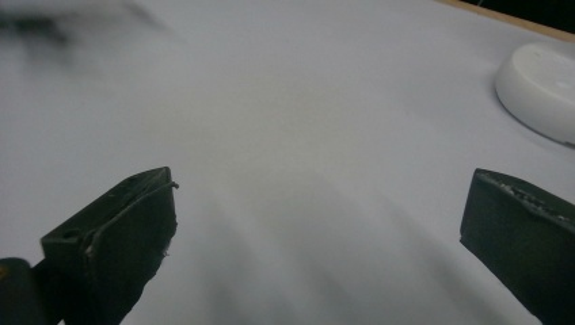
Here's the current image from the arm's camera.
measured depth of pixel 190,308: 130mm
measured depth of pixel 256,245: 151mm
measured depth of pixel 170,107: 227mm
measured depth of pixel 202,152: 195mm
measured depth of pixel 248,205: 167mm
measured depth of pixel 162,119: 217mm
